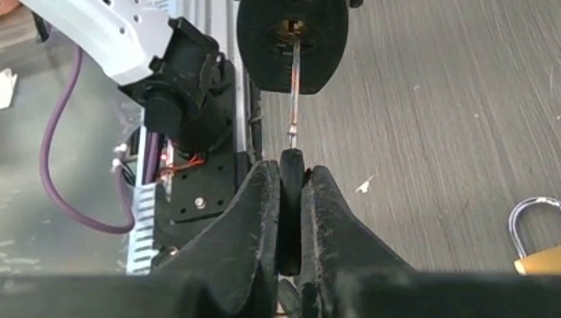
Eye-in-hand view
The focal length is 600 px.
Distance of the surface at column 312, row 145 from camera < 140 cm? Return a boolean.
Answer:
True
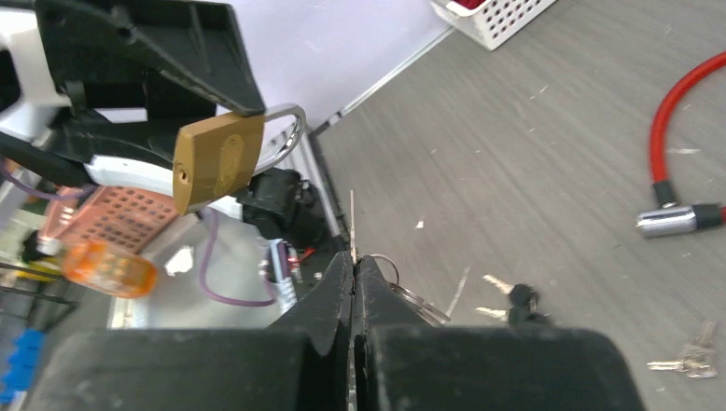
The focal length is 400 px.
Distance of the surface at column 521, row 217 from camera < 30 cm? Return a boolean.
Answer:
False
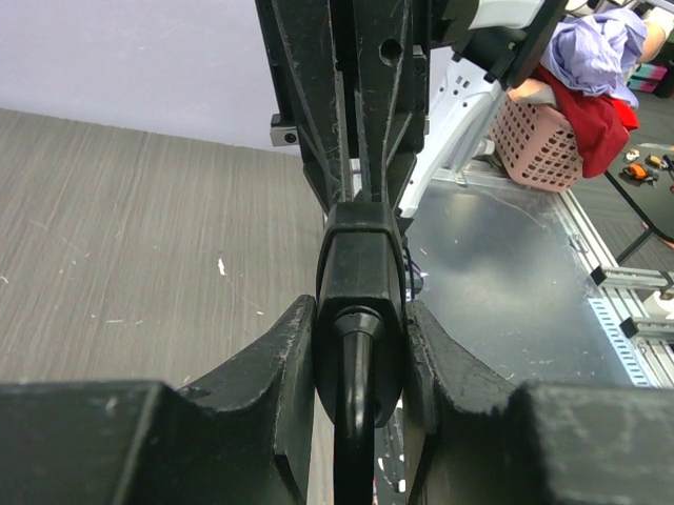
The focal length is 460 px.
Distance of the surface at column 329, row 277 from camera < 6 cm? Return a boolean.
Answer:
False
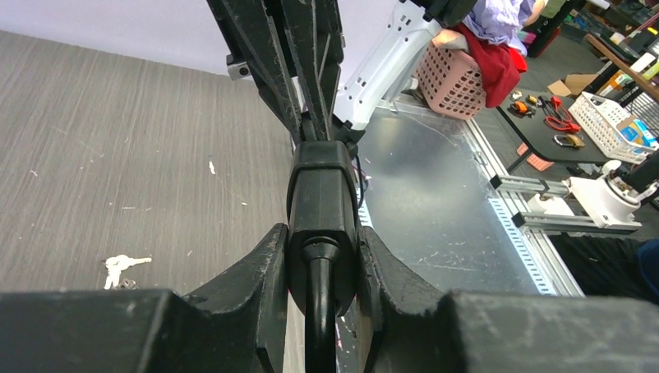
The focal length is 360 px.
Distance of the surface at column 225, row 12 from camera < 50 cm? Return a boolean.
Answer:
True
